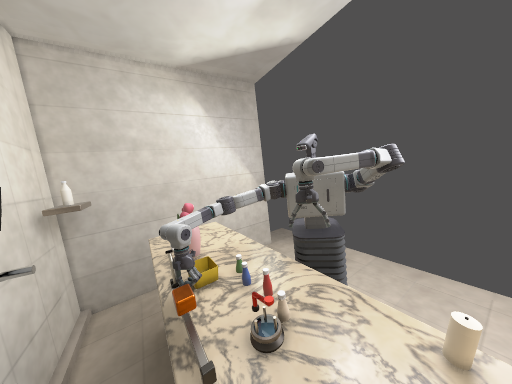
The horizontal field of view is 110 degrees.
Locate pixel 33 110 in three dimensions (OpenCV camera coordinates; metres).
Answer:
(-2.139, -0.784, 1.730)

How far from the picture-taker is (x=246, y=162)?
304.1 cm

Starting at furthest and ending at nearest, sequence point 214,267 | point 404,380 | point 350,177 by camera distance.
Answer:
point 350,177 > point 214,267 > point 404,380

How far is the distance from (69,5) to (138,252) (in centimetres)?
237.8

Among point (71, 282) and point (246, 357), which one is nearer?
point (246, 357)

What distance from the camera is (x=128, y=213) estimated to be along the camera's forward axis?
217.1 cm

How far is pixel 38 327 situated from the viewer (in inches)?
50.01

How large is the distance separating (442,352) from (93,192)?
2.774m

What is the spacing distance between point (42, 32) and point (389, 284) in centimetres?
420.9

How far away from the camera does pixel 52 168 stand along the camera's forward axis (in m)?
1.812

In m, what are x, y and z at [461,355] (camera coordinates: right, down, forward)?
(0.490, 0.390, 0.429)

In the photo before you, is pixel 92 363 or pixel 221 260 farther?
pixel 92 363

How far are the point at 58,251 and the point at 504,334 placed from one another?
3789mm

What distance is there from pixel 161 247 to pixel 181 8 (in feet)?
6.723

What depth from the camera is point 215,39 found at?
196.3 centimetres

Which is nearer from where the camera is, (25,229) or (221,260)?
(221,260)

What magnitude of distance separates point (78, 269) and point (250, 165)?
251.1cm

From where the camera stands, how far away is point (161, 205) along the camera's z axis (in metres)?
2.362

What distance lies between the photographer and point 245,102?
9.804 ft

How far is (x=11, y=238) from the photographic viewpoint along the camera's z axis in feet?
3.867

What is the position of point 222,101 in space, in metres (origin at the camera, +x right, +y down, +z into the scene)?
(-0.515, -1.393, 2.768)

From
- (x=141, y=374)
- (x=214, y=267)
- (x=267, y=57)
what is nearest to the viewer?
(x=214, y=267)

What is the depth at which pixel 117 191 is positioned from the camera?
82.87 inches
